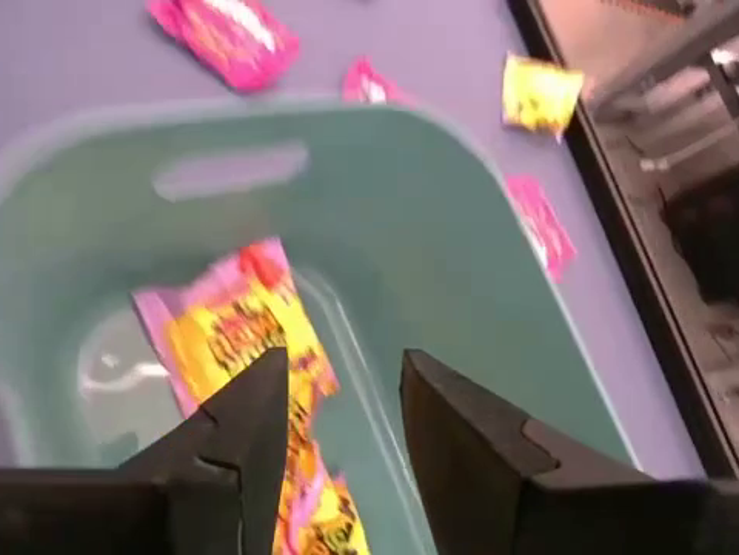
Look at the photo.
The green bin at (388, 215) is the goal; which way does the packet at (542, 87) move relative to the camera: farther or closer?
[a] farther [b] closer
b

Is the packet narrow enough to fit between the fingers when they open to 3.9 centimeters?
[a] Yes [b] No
b

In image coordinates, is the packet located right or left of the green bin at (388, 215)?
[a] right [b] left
a

